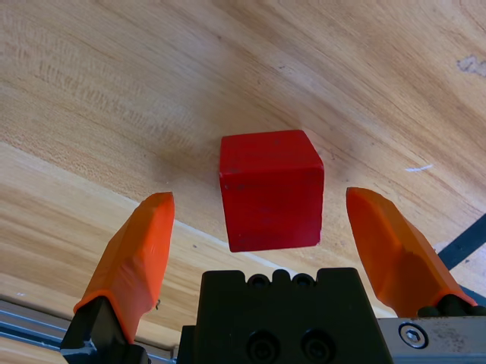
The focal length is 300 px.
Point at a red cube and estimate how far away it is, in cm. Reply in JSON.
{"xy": [270, 171], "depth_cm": 11.1}
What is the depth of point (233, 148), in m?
0.13
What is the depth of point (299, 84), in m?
0.14
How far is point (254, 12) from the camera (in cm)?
12.1
